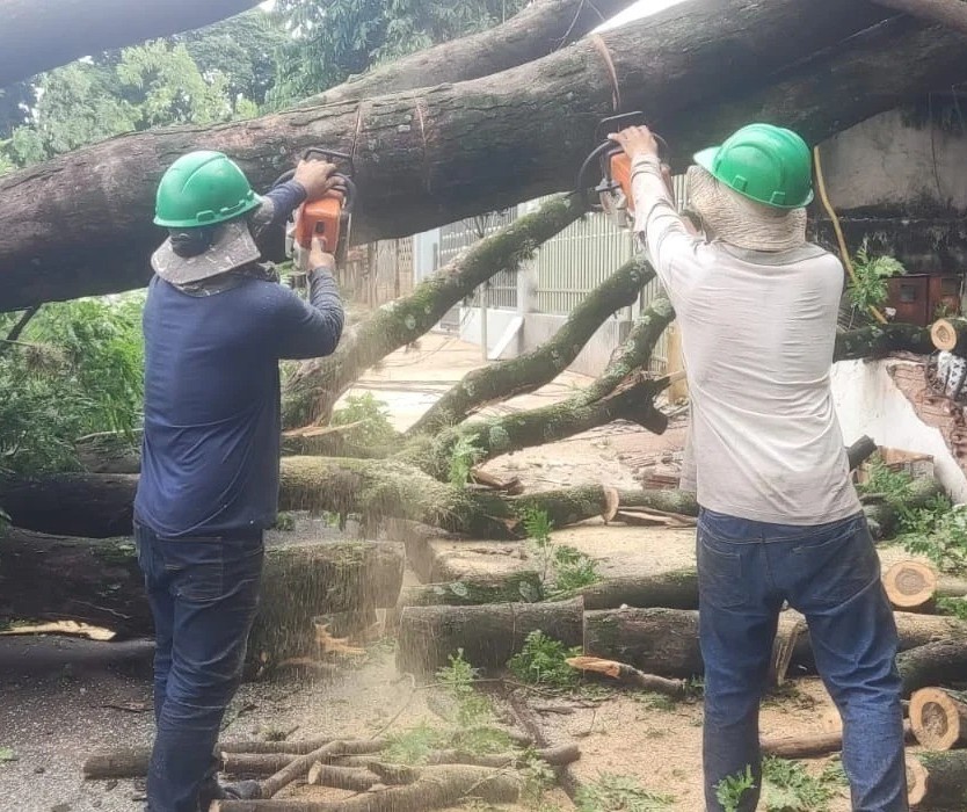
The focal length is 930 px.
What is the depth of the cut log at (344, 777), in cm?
316.8
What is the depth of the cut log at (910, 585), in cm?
456.6
